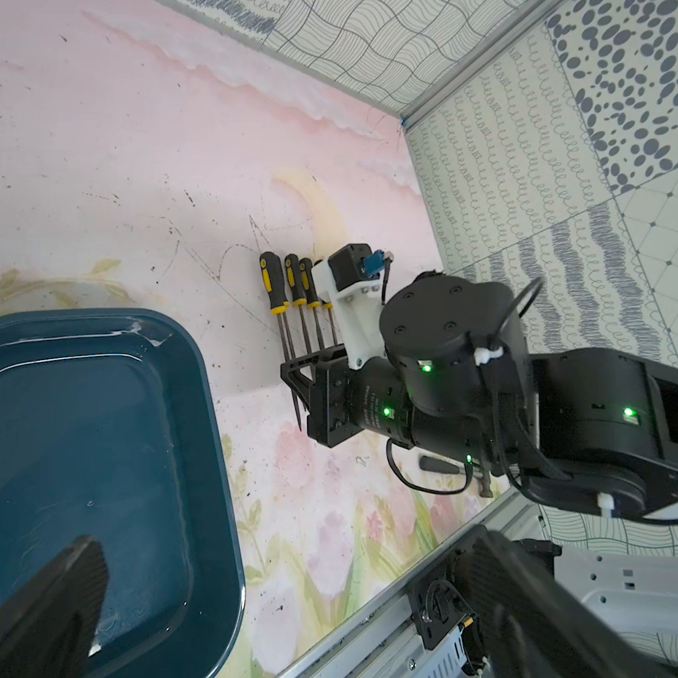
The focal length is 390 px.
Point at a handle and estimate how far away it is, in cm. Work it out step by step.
Pixel: (291, 260)
Opposite edges: (289, 255), (299, 305)
Span in pixels = √((299 − 289)² + (305 − 255)²) = 51 px
True span ≈ 6.0 cm
Depth = focal length × true span ÷ span in pixels = 390 × 6.0 ÷ 51 = 45.9 cm
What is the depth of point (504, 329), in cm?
19.3
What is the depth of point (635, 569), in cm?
35.7
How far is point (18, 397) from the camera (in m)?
0.28
